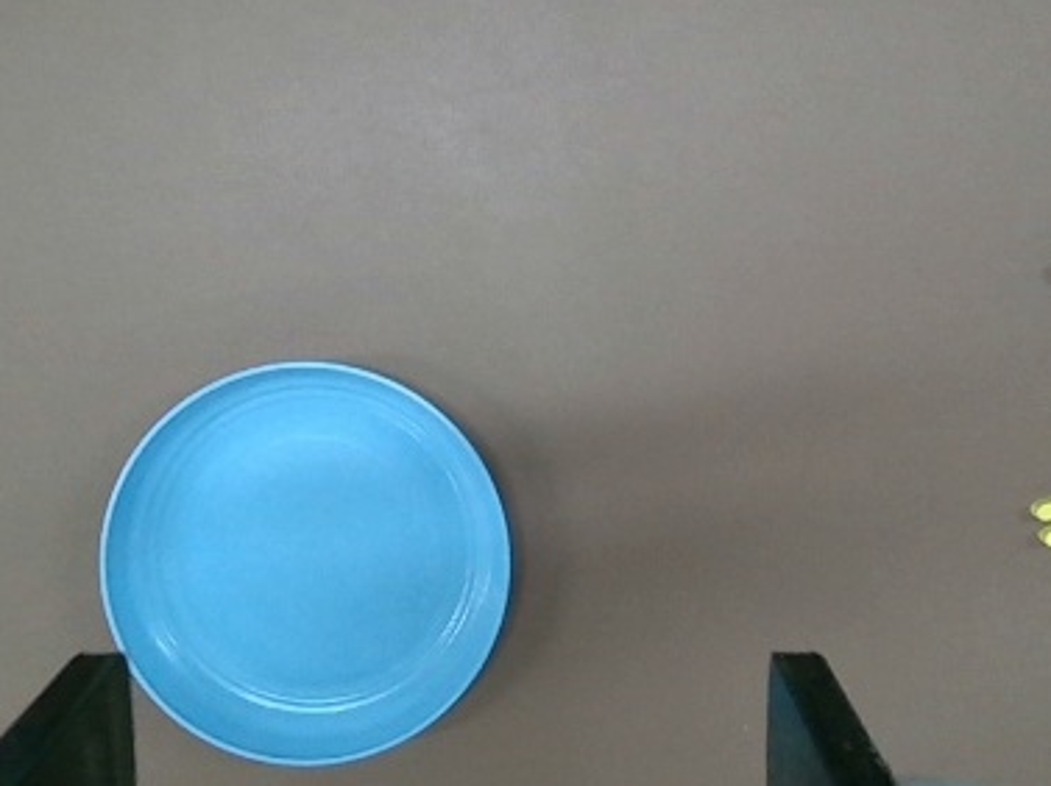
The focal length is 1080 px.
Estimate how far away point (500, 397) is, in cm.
54.6
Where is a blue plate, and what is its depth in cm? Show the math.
Location: (305, 564)
Opposite edges: (101, 564), (508, 564)
Size in the image = 508 - 101 = 407 px
Actual size ≈ 19.8 cm
Depth = focal length × actual size / size in the image = 1080 × 19.8 / 407 = 52.5 cm
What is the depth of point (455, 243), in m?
0.544
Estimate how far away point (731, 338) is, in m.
0.547
